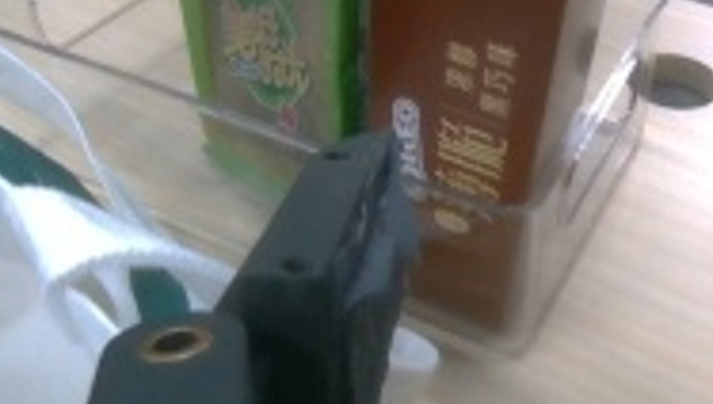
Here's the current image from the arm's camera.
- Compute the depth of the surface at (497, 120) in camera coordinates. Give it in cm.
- 22.9 cm
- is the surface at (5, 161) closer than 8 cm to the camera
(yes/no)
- no
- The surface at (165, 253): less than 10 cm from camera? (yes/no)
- no
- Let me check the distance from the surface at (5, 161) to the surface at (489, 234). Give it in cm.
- 14.3 cm
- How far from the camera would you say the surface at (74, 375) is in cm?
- 30.5 cm
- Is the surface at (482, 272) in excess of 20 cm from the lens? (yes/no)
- yes
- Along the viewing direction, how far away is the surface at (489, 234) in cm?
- 26.4 cm
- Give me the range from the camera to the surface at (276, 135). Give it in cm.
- 28.8 cm
